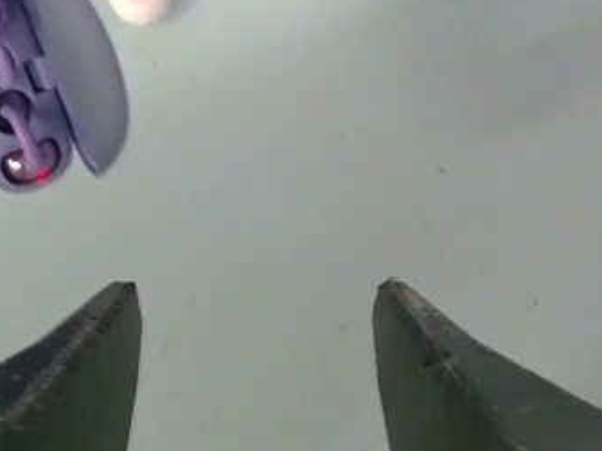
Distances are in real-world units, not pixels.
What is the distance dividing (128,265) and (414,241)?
0.600 feet

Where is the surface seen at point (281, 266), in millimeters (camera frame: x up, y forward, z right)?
(-26, 487, -13)

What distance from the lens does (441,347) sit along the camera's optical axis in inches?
4.23

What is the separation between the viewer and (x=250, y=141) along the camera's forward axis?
1.653 ft

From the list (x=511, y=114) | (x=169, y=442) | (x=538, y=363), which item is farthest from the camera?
(x=511, y=114)

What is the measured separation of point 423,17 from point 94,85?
387mm

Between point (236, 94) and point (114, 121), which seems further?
point (236, 94)

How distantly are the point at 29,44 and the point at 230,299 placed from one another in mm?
292

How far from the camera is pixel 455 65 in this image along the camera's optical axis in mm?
542

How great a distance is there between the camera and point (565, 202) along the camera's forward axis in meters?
0.53

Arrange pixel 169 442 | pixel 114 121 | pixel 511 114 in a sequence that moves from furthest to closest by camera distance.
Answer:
pixel 511 114, pixel 169 442, pixel 114 121

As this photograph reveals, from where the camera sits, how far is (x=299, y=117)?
513mm

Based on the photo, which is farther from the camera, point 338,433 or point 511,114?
point 511,114

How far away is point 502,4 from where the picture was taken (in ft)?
1.84

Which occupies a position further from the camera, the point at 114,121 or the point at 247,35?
the point at 247,35

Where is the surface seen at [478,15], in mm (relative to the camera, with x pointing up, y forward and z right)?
(150, 554, 126)

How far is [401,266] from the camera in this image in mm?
501

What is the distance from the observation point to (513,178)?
52.8cm

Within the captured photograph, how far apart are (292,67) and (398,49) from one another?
77 millimetres

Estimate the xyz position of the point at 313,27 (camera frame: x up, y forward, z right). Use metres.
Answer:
(0.136, 0.531, 0.008)

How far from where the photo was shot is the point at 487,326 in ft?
1.64

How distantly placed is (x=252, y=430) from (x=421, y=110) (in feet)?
0.78

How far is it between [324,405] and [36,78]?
0.32m
